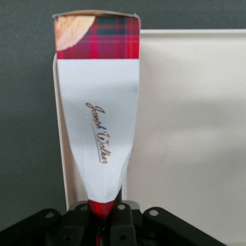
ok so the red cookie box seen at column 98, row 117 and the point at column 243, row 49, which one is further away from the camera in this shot point at column 243, row 49
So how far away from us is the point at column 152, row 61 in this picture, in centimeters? 17.8
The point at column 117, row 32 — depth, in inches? 3.7
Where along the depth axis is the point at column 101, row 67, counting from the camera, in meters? 0.097
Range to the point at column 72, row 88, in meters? 0.099
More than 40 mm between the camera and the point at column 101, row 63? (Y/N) Y
